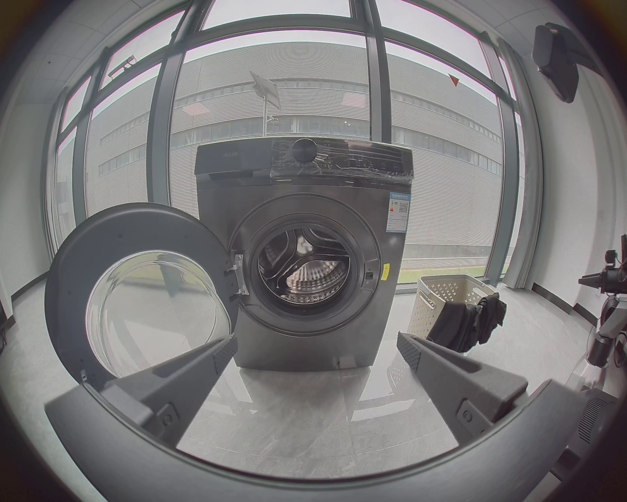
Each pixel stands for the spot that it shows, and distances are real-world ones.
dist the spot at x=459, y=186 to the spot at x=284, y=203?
58.1 inches

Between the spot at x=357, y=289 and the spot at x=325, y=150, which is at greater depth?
It's the spot at x=357, y=289.

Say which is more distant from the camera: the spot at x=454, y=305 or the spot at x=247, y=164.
The farther one is the spot at x=454, y=305.

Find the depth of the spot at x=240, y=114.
Depth: 33.7 inches.

